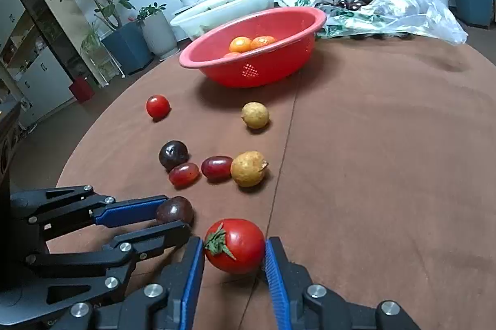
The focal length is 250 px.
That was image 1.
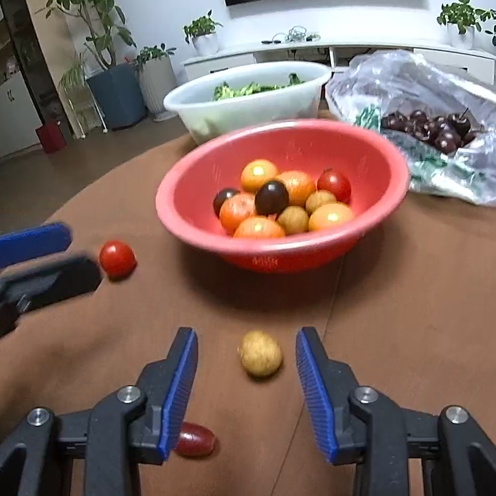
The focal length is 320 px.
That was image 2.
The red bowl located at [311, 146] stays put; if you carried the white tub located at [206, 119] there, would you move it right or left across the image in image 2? right
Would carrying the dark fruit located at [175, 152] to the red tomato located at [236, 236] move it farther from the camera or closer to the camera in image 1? closer
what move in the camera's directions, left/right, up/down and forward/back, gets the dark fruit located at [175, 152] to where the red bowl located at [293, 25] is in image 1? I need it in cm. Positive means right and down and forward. (+14.1, -20.2, +8.5)
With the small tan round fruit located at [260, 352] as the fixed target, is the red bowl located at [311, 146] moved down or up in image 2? down
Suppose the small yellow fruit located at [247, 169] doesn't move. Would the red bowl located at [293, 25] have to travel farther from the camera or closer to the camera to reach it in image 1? closer
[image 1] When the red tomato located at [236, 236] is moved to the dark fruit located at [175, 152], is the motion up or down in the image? up
